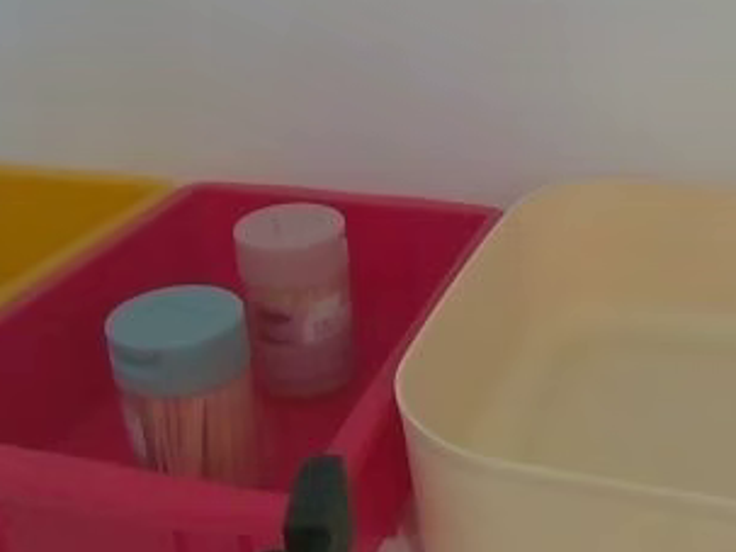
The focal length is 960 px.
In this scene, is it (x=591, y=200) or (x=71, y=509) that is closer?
(x=71, y=509)

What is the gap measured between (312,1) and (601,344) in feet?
0.818

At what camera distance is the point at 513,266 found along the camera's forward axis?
0.454 metres

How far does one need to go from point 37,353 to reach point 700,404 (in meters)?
0.291

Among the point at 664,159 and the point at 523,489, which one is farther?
the point at 664,159

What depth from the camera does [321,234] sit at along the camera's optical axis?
1.410 ft

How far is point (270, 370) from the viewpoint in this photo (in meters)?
0.447

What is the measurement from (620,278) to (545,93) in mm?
107

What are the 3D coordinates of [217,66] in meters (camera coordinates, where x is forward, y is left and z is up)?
(0.588, 0.088, 0.125)

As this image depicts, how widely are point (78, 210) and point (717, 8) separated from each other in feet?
1.178

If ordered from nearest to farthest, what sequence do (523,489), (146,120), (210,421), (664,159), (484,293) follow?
1. (523,489)
2. (210,421)
3. (484,293)
4. (664,159)
5. (146,120)

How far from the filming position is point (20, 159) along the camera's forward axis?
68.0 cm

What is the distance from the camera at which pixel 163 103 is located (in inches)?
24.08

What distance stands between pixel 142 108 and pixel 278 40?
0.362 ft

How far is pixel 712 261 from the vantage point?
1.533 feet

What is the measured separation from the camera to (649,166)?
497 mm

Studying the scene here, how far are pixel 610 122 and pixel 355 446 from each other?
0.839 ft

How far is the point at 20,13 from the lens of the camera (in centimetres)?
62.4

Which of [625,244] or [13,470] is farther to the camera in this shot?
[625,244]

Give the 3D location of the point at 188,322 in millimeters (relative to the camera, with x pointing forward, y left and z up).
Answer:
(352, 62, -16)

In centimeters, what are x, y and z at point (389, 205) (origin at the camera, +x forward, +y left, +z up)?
(49.4, -1.2, 3.6)

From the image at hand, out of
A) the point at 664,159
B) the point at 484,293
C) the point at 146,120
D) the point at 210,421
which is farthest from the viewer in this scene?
the point at 146,120

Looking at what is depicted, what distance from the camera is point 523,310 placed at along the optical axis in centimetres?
46.8
